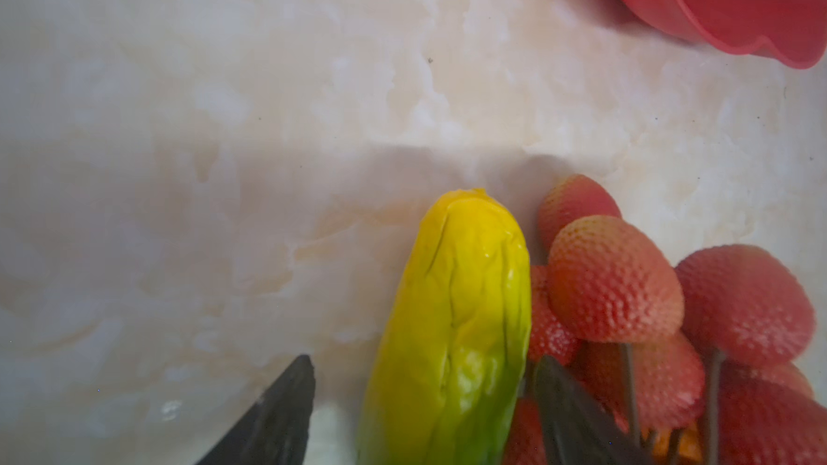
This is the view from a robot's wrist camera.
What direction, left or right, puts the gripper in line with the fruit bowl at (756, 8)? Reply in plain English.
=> From the hand's current position, the fruit bowl at (756, 8) is to the right.
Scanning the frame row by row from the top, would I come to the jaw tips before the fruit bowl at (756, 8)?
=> No.
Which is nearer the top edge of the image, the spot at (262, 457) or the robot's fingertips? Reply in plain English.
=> The robot's fingertips are nearer the top of the image than the spot at (262, 457).
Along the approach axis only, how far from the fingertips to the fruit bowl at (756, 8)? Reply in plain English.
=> In the gripper's forward direction, the gap from the tips to the fruit bowl at (756, 8) measures 15.9 centimetres.
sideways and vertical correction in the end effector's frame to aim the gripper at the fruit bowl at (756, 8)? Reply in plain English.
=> The alignment correction needed for the fruit bowl at (756, 8) in the gripper's frame is 21.0 centimetres to the right and 9.6 centimetres up.
